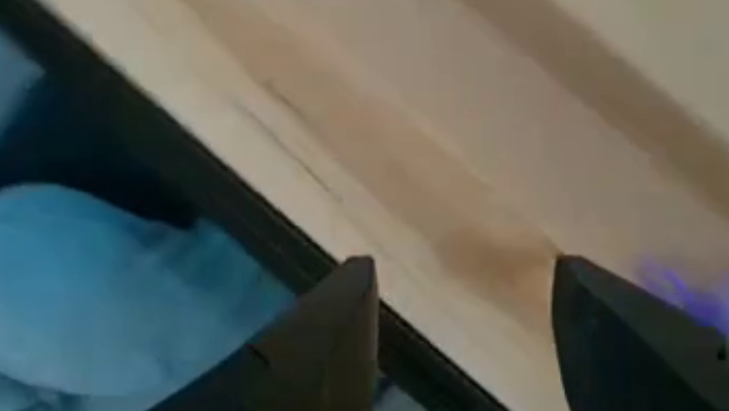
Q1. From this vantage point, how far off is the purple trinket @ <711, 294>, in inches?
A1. 5.8

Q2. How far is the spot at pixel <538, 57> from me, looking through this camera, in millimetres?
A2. 143

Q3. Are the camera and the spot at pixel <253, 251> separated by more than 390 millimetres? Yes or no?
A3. no

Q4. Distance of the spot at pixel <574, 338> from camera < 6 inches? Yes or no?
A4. yes

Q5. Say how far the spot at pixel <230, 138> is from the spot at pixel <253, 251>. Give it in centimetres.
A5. 3.6

